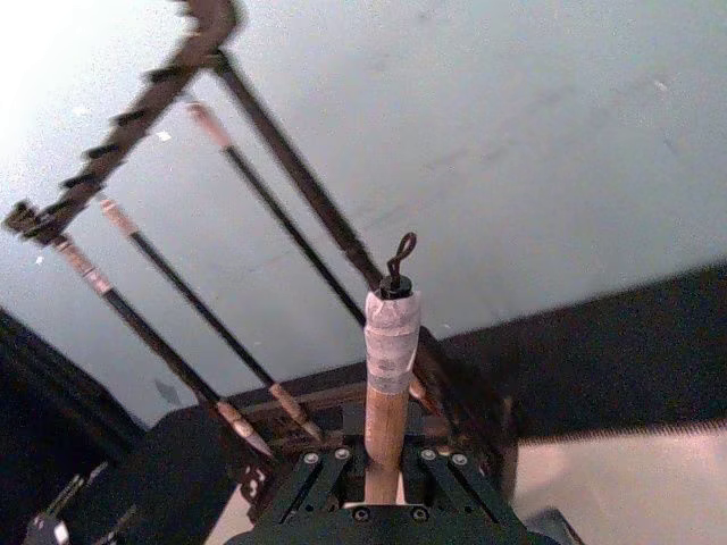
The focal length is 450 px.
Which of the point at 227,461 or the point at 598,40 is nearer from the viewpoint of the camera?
the point at 598,40

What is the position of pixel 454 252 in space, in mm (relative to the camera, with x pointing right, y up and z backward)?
(94, 20, -448)

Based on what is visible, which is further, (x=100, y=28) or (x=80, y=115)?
(x=80, y=115)

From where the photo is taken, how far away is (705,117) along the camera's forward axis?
0.309 m

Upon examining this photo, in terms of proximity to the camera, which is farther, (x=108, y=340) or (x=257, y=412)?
(x=108, y=340)

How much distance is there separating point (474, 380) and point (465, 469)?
197 millimetres

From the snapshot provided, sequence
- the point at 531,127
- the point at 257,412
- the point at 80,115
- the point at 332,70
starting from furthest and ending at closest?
1. the point at 80,115
2. the point at 257,412
3. the point at 332,70
4. the point at 531,127

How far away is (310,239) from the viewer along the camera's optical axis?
1.664ft

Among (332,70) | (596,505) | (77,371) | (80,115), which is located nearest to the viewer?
(596,505)

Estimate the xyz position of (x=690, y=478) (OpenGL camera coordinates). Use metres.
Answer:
(0.185, -0.116, -0.250)

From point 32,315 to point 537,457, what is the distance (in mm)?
981

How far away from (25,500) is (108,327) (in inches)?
15.55

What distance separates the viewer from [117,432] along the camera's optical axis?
0.991m

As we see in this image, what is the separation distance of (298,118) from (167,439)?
0.665 m

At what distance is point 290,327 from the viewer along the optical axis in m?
0.618

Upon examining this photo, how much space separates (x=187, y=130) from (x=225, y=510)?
1.415 ft

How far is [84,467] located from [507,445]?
0.979 metres

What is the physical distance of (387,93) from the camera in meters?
0.377

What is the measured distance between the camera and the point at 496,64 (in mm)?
334

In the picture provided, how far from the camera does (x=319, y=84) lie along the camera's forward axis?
39.4 centimetres

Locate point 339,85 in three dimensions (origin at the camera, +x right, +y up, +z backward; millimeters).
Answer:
(-19, 163, -388)

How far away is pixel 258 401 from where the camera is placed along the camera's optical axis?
2.322 feet

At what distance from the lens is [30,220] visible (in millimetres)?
368
